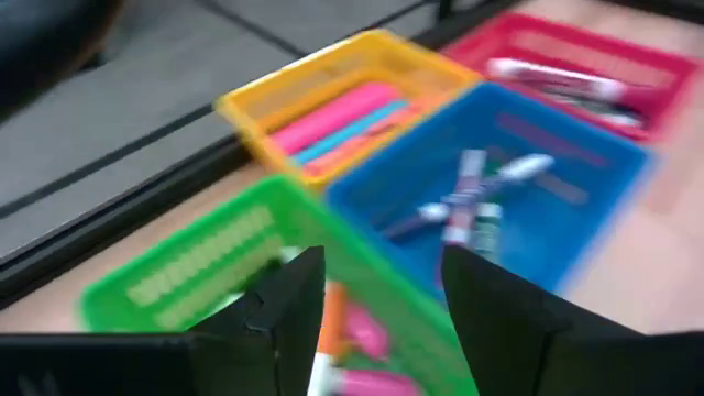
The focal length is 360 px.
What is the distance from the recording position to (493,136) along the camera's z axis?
261mm

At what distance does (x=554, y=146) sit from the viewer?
231mm

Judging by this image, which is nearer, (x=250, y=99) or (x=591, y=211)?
(x=591, y=211)

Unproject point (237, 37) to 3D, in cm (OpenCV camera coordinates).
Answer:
(-74.6, -104.0, 225.4)

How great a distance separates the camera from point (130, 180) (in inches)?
57.99

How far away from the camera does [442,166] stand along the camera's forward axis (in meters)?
0.26

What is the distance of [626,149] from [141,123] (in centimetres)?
196.8

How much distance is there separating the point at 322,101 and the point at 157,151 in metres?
1.55

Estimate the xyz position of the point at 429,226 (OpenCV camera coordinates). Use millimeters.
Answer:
(50, 16, 235)

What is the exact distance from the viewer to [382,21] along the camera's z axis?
232.7 centimetres

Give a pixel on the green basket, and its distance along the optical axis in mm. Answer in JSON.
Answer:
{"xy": [187, 276], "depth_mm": 186}

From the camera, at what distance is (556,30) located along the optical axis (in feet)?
0.99

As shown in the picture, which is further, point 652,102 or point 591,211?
point 652,102

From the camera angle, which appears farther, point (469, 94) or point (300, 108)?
point (300, 108)

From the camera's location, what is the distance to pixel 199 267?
0.19 m

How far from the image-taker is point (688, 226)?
231mm

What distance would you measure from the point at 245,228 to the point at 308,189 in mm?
41

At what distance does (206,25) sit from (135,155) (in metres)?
1.28
